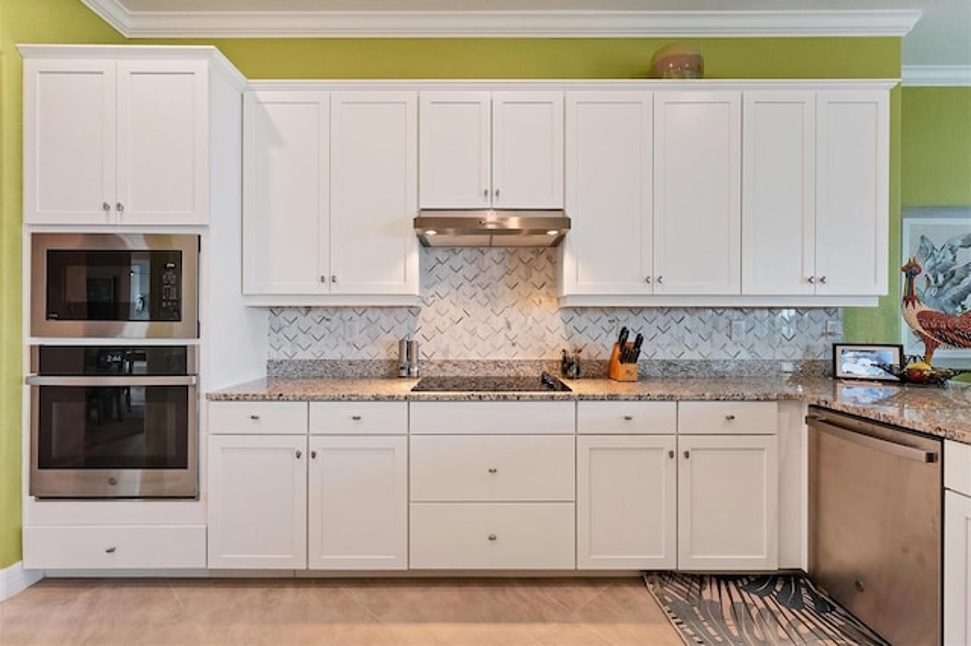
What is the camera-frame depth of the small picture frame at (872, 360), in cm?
277.1
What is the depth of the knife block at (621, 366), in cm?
273.4
